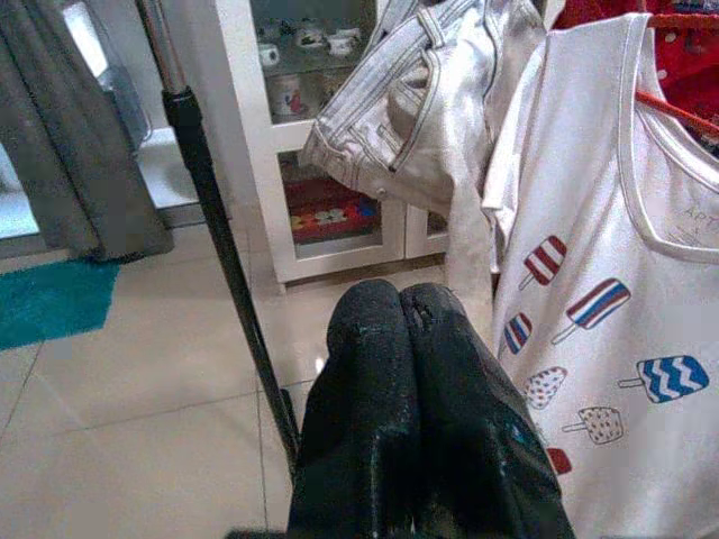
Question: Give the pixel coordinates of the white popsicle-print shirt. (Use 'none' if it's out of view.)
Answer: (607, 280)

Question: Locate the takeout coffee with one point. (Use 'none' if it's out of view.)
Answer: none

